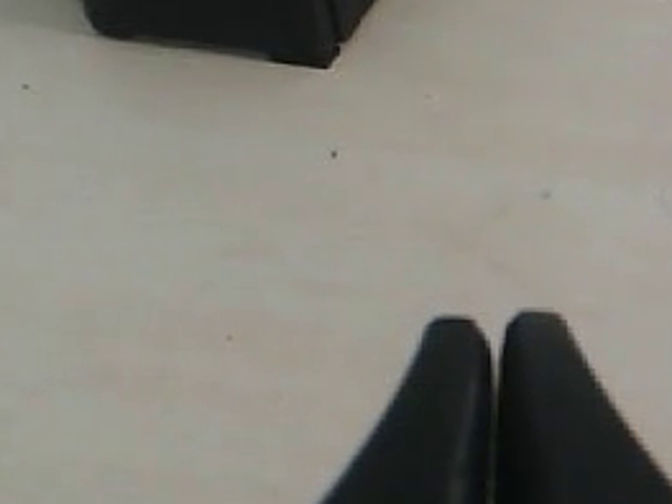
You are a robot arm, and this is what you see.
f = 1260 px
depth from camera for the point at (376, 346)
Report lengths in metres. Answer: 0.365 m
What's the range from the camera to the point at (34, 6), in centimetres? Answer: 53.7 cm
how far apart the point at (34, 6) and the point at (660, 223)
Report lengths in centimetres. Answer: 28.9 cm
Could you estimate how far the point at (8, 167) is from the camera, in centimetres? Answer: 45.8 cm
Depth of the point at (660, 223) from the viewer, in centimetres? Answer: 37.8 cm
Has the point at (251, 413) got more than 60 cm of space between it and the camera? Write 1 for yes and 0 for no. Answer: 0
